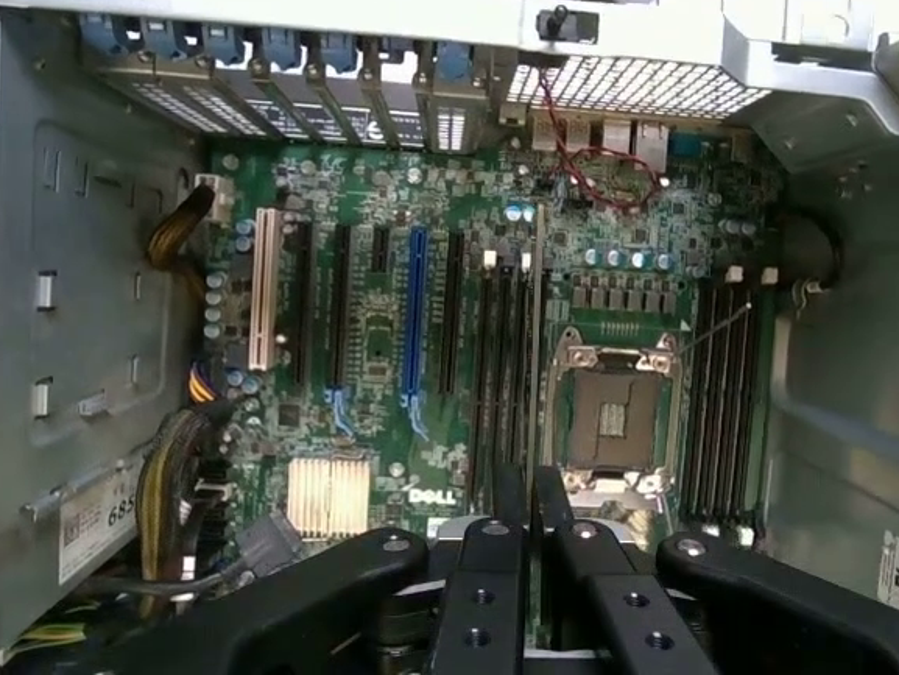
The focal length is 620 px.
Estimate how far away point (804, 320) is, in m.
0.34
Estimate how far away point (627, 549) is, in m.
0.10
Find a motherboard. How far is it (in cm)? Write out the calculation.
Pixel: (430, 320)
Opposite edges: (204, 344), (696, 336)
Size in pixels = sqrt((696 - 204)^2 + (344 - 336)^2) = 492 px
Actual size ≈ 27.9 cm
Depth = focal length * actual size / size in pixels = 620 * 27.9 / 492 = 35.2 cm
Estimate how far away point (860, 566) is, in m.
0.28
